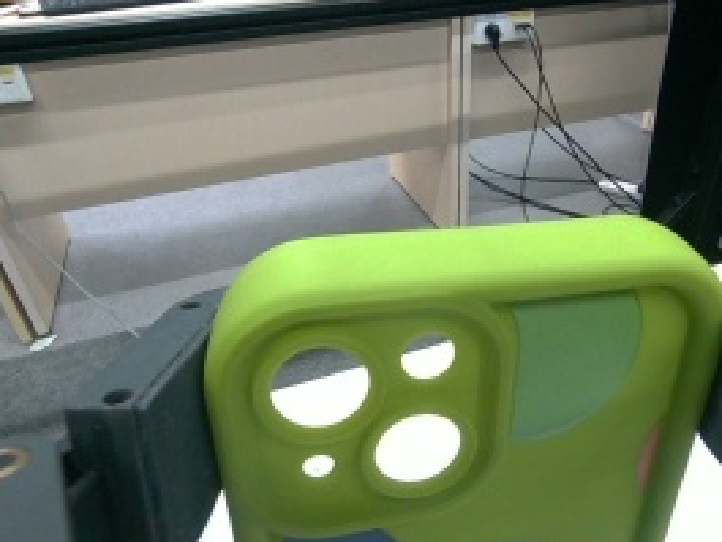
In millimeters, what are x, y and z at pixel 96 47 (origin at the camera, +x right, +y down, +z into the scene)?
(-383, -327, 908)

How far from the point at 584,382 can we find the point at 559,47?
1.716m

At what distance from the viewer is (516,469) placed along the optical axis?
8.8 cm

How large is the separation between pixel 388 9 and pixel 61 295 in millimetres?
1360

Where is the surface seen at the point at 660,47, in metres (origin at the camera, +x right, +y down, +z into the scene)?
(0.881, -0.658, 1.657)

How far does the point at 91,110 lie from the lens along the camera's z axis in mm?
1417

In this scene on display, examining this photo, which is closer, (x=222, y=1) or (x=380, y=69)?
(x=222, y=1)

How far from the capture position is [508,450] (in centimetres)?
8.6

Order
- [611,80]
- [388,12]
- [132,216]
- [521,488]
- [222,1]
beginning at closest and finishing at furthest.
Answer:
[521,488] < [388,12] < [222,1] < [611,80] < [132,216]

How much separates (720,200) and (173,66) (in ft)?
4.353

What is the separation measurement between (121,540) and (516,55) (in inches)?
65.29

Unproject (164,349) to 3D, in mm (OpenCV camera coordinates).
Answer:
(-25, 10, 79)

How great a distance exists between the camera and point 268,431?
0.081 metres

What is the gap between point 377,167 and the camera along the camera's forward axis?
2.394 meters

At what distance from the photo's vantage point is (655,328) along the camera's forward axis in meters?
0.080

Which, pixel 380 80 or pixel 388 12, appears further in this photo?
pixel 380 80

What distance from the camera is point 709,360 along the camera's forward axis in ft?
0.270

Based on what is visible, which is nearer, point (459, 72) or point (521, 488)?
point (521, 488)

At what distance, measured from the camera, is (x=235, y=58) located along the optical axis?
56.48 inches

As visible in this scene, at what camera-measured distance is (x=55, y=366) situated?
1566mm

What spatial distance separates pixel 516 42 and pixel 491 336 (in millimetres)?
1613

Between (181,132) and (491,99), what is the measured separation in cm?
82.3

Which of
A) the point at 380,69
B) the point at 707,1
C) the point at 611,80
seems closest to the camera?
the point at 707,1
